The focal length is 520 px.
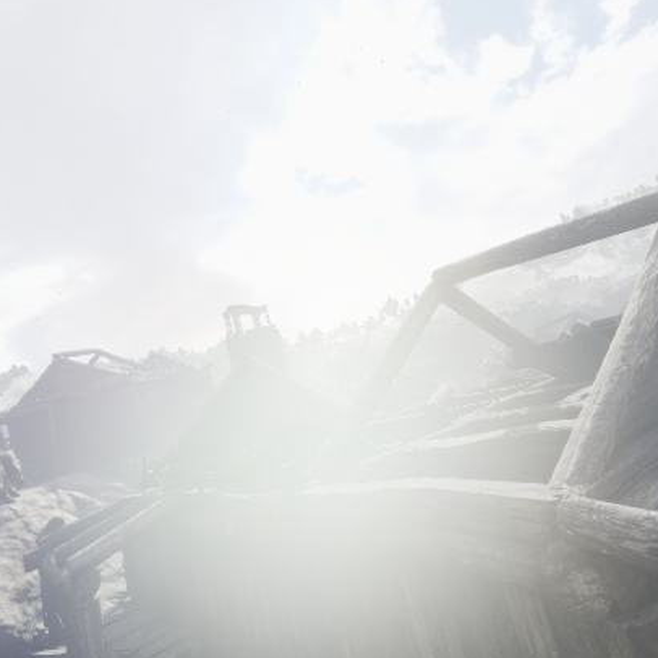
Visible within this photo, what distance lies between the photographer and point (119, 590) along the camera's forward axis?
17.2m

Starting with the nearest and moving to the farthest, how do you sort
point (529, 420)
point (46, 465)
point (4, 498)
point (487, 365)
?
point (529, 420)
point (4, 498)
point (487, 365)
point (46, 465)

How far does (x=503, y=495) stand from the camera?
15.8 ft

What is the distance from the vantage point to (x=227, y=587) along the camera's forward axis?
9962 mm

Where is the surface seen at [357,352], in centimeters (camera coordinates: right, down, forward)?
(423, 362, 7615)

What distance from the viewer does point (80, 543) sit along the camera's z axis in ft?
39.7

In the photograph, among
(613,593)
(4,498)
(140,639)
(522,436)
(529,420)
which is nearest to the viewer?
(613,593)

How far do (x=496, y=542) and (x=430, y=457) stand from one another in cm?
367

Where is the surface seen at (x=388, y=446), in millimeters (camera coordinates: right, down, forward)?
(1135, 2259, 9866)

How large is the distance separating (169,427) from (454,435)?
1351 inches

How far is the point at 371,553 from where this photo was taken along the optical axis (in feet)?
20.8

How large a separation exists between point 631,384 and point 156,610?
13.3 m

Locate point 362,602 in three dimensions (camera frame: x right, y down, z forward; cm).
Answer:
(43, 354, 669)

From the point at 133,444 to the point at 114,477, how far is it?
13.6 ft

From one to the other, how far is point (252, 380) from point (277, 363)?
74.2 feet

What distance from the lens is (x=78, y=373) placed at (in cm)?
3744

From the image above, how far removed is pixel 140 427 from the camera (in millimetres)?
36047

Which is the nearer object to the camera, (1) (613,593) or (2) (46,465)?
(1) (613,593)

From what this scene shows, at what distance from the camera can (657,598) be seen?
13.6 feet

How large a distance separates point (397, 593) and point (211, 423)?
12.1 metres

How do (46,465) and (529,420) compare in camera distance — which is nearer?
(529,420)

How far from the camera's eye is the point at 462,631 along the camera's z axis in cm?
541

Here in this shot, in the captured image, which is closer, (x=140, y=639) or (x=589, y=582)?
(x=589, y=582)
